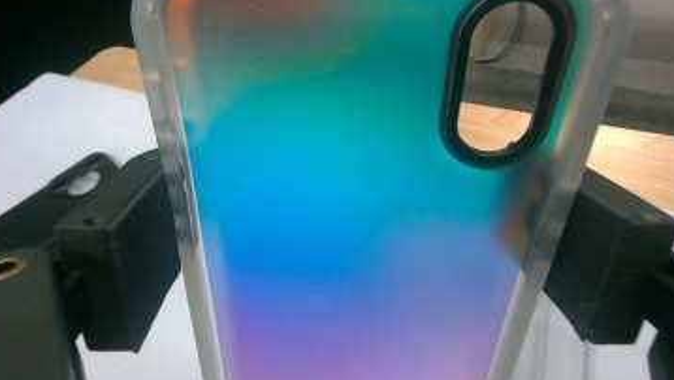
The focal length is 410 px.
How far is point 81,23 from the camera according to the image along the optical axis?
1207 millimetres

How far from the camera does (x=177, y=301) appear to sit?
0.294 meters

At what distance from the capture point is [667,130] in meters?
1.229

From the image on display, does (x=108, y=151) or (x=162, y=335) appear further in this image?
(x=108, y=151)

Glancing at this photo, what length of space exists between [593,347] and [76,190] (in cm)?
42.4

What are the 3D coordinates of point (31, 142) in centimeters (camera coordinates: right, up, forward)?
(-35.1, 5.5, 44.6)

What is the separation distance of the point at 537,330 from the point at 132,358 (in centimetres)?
25.9

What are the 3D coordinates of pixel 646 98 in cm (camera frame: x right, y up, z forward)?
(97.0, 28.8, 131.9)

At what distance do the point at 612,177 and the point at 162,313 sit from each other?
1.220 feet

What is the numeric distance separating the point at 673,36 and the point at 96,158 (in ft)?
5.263

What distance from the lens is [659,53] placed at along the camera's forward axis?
1.342 meters

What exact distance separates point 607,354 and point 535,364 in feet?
0.126

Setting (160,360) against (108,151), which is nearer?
(160,360)

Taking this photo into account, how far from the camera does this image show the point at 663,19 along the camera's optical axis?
48.90 inches

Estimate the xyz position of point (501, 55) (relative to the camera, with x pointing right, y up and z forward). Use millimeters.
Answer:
(622, 511, 1563)

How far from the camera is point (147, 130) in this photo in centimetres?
42.8

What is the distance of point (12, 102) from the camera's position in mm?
508

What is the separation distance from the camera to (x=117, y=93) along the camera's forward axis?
0.484 meters

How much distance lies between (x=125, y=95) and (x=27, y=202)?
173 mm

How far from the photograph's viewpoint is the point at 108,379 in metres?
0.265
